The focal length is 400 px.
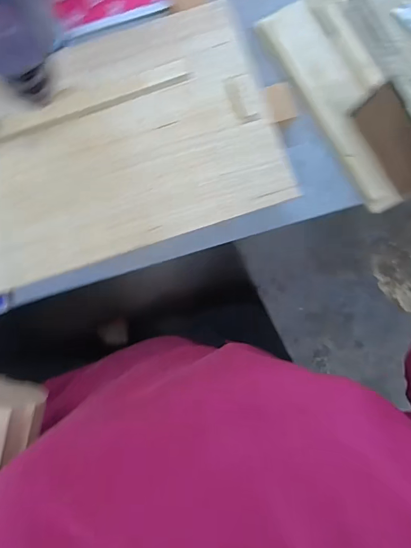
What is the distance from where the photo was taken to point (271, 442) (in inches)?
8.28

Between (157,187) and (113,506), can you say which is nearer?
(113,506)

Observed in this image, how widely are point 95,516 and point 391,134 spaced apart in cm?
39.0

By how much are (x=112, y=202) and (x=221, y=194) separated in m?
0.105

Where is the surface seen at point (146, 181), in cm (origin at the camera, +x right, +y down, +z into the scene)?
(-5.9, -9.1, 37.5)

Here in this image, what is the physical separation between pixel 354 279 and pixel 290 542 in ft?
3.423

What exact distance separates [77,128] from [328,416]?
315 mm

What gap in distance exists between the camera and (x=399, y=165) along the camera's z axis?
40.2 cm

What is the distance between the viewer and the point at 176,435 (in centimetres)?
22.3

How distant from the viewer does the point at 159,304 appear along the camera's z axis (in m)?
0.543

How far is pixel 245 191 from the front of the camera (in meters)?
0.380

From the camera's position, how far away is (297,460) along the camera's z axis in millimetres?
200

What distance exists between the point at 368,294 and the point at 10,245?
997 mm

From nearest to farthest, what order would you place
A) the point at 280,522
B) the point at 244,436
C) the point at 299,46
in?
the point at 280,522
the point at 244,436
the point at 299,46

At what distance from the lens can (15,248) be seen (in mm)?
352

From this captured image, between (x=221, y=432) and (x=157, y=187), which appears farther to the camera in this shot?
(x=157, y=187)

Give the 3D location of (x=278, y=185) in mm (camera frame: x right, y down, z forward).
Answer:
(66, -84, 379)

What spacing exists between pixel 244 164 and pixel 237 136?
0.027 metres

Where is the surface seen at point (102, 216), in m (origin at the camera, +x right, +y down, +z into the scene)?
(-0.100, -0.057, 0.370)

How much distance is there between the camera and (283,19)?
1.346ft

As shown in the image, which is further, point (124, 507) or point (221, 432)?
point (221, 432)

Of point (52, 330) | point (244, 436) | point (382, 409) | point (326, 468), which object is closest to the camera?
point (326, 468)

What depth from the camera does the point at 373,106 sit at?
39.2 cm
